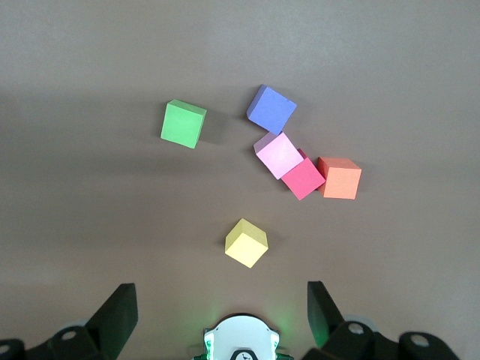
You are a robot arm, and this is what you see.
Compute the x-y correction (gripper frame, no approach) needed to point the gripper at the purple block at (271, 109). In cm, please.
The sideways and vertical offset from the gripper's axis to the purple block at (271, 109) is 6.1 centimeters to the right and 14.0 centimeters up.

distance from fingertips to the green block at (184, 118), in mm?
approx 357 millimeters

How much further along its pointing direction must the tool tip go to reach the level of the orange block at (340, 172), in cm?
Around 35.5 centimeters to go.

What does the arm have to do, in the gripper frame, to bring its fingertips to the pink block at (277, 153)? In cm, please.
Measured from the fingertips in gripper coordinates, the pink block at (277, 153) lies 7.6 centimeters to the right, 6.8 centimeters up and 34.4 centimeters forward.

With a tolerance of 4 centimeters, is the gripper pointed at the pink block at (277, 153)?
No

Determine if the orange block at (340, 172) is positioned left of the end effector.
No

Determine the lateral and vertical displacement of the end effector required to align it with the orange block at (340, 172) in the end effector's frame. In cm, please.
It's 19.0 centimeters to the right and 3.5 centimeters up in the gripper's frame.

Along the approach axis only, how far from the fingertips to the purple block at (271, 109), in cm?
32.4 centimeters.

